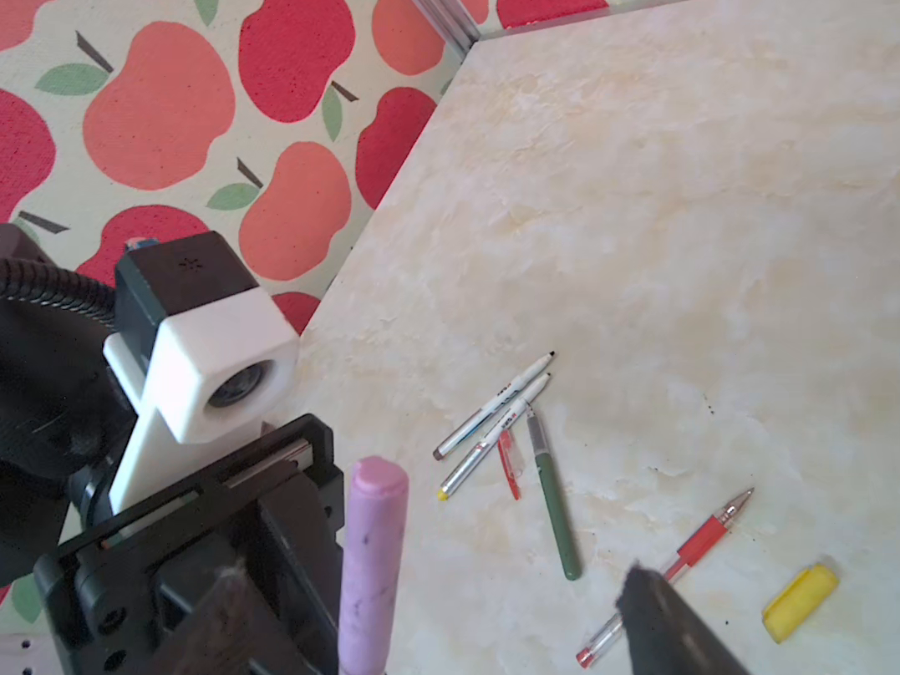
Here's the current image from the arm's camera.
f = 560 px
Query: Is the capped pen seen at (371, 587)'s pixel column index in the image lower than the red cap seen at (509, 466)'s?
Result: Yes
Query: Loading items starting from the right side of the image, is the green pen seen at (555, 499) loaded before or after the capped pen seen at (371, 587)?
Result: Before
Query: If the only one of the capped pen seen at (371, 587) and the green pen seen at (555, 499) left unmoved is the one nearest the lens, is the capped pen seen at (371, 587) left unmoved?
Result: Yes
